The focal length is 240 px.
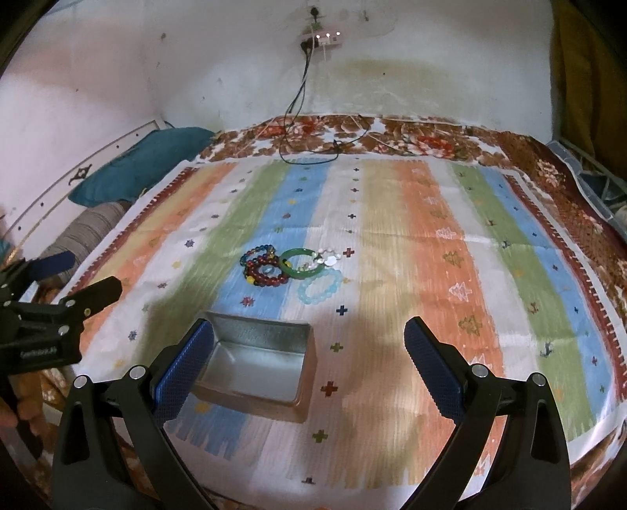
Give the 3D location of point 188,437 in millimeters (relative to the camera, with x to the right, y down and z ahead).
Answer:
(-140, 204, 187)

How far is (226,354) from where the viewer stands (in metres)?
0.286

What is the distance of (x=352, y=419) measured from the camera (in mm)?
208

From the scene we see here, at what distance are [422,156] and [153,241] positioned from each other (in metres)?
0.842

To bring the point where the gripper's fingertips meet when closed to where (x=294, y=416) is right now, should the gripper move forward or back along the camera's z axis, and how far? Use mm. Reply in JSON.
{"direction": "forward", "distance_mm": 67}

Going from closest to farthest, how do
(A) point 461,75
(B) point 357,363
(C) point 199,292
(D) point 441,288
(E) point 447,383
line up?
(E) point 447,383 → (B) point 357,363 → (D) point 441,288 → (C) point 199,292 → (A) point 461,75

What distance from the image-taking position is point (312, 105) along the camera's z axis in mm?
915

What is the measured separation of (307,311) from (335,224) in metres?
0.204

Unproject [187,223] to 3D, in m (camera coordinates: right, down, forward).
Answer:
(-0.312, -0.082, 0.541)

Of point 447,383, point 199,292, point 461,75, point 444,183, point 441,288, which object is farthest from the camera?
point 461,75

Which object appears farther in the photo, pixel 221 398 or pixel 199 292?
pixel 199 292

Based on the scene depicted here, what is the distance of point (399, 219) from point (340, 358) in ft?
1.024

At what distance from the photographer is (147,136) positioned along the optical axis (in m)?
0.911

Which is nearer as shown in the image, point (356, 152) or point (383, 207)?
point (383, 207)

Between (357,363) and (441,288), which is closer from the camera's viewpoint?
(357,363)

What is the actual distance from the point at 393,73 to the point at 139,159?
1082 mm

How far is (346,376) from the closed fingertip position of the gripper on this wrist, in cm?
16.2

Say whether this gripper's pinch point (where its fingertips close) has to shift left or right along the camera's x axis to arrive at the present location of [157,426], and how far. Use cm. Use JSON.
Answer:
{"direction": "left", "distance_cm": 4.4}

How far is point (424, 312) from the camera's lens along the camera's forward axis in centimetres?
30.5

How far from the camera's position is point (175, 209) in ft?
2.007

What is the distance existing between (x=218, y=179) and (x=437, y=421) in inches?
32.10

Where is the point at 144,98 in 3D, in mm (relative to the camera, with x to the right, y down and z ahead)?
(-938, -878, 875)

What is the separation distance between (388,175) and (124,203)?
0.849m

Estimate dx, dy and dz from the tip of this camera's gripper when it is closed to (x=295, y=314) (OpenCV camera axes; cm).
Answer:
(-2.6, 4.4, 20.1)

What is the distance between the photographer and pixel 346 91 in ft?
2.760

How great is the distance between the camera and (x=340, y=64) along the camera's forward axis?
2.490 ft

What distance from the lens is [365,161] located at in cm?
69.9
